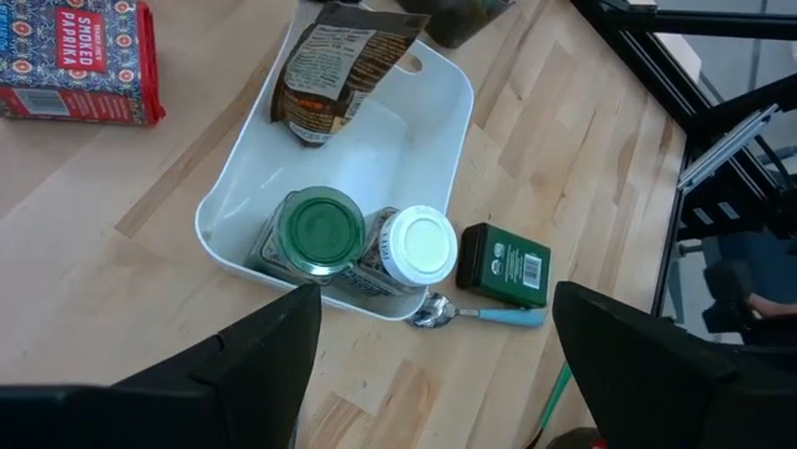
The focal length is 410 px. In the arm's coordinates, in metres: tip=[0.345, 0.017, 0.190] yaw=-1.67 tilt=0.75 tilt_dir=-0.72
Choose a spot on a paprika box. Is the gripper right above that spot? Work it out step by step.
Paprika box: pixel (75, 61)
Where the gripper would land: (281, 315)
Offset right in the picture ≈ -0.130 m
Offset up in the picture ≈ 0.133 m
Picture right, in the arm's axes = (cos(yaw), sin(yaw)) = (cos(-1.67), sin(-1.67)) = (-0.099, -0.995)
Picture up, in the arm's axes = (-sin(yaw), cos(yaw)) = (0.995, -0.099)
Move = offset right × picture right + offset up × picture up = -0.130 × (-0.099, -0.995) + 0.133 × (0.995, -0.099) = (0.145, 0.116) m
New position = tip + move = (0.345, 0.017) + (0.145, 0.116) = (0.490, 0.133) m
Distance to move = √(0.145² + 0.116²) = 0.186 m
Lined up (within 0.02 m)? 0.186 ≥ 0.02, so no
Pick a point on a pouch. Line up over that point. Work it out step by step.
Pouch: pixel (330, 69)
Where the gripper would land: (281, 315)
Offset right in the picture ≈ 0.005 m
Offset up in the picture ≈ 0.151 m
Picture right, in the arm's axes = (cos(yaw), sin(yaw)) = (cos(-1.67), sin(-1.67)) = (-0.099, -0.995)
Picture up, in the arm's axes = (-sin(yaw), cos(yaw)) = (0.995, -0.099)
Move = offset right × picture right + offset up × picture up = 0.005 × (-0.099, -0.995) + 0.151 × (0.995, -0.099) = (0.150, -0.020) m
New position = tip + move = (0.345, 0.017) + (0.150, -0.020) = (0.495, -0.003) m
Distance to move = √(0.150² + (-0.020)²) = 0.151 m
Lined up already (within 0.02 m)? 0.151 ≥ 0.02, so no
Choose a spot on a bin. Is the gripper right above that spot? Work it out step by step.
Bin: pixel (399, 139)
Where the gripper would land: (281, 315)
Offset right in the picture ≈ 0.091 m
Offset up in the picture ≈ 0.153 m
Picture right, in the arm's axes = (cos(yaw), sin(yaw)) = (cos(-1.67), sin(-1.67)) = (-0.099, -0.995)
Picture up, in the arm's axes = (-sin(yaw), cos(yaw)) = (0.995, -0.099)
Move = offset right × picture right + offset up × picture up = 0.091 × (-0.099, -0.995) + 0.153 × (0.995, -0.099) = (0.143, -0.106) m
New position = tip + move = (0.345, 0.017) + (0.143, -0.106) = (0.488, -0.089) m
Distance to move = √(0.143² + (-0.106)²) = 0.178 m
Lined up (within 0.02 m)? 0.178 ≥ 0.02, so no
